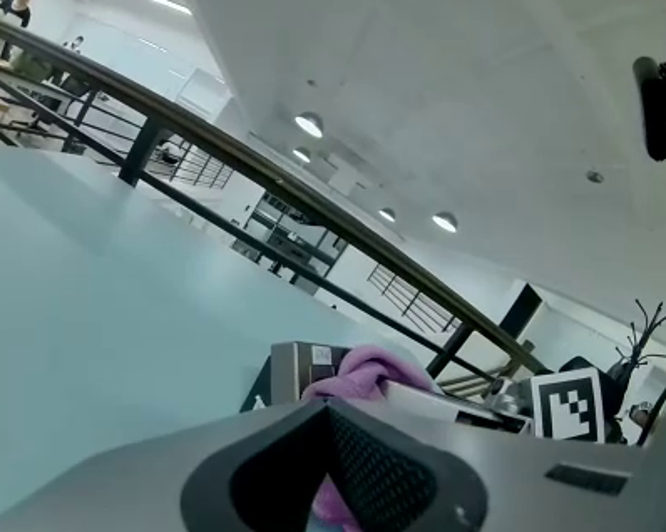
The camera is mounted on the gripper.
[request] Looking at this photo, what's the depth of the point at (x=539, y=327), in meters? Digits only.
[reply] 4.36
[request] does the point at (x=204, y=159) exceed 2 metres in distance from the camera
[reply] Yes
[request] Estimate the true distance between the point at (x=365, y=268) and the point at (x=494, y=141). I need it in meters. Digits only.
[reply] 4.81
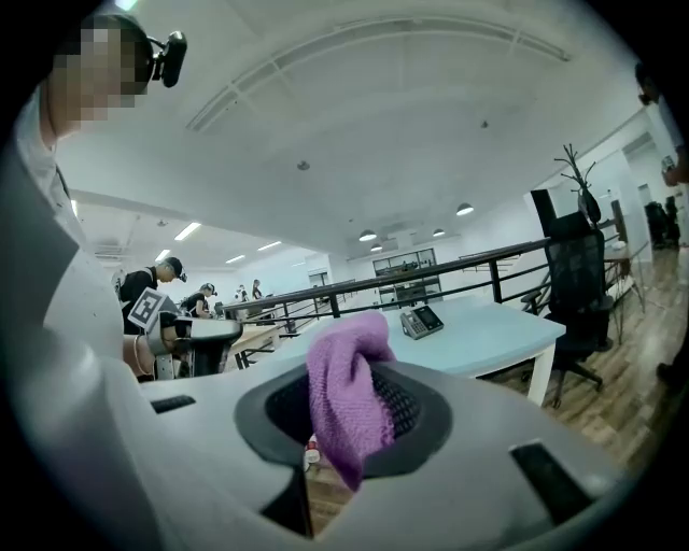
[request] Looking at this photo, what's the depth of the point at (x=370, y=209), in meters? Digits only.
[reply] 4.77
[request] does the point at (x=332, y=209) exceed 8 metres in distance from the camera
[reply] No
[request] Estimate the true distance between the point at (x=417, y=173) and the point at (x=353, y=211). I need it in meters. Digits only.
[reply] 2.05
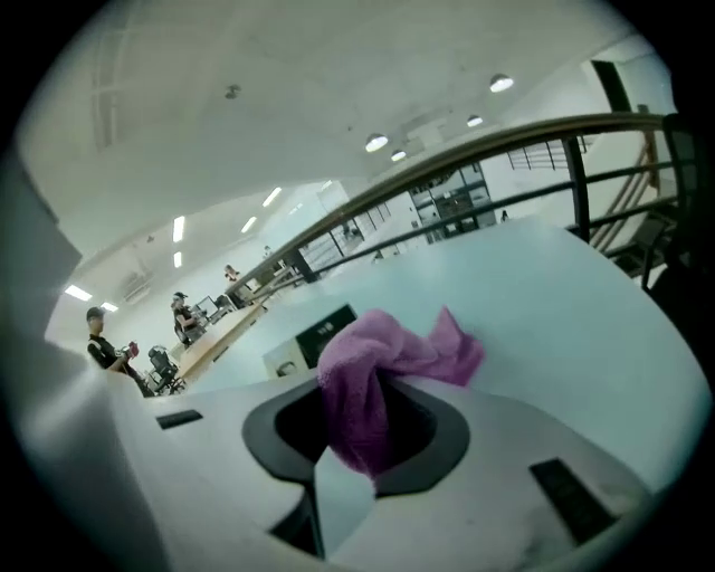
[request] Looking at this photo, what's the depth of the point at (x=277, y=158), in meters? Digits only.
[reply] 2.52
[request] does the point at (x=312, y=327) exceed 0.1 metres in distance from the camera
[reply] Yes
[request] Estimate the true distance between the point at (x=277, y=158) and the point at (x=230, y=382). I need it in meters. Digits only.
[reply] 3.53
